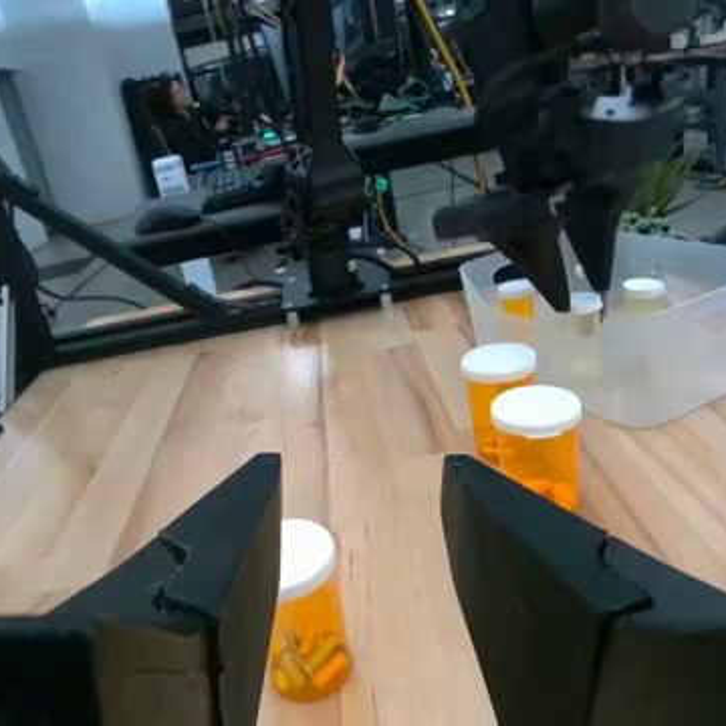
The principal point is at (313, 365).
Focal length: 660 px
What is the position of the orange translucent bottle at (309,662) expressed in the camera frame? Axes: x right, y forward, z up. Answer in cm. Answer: (0.0, 27.4, -12.5)
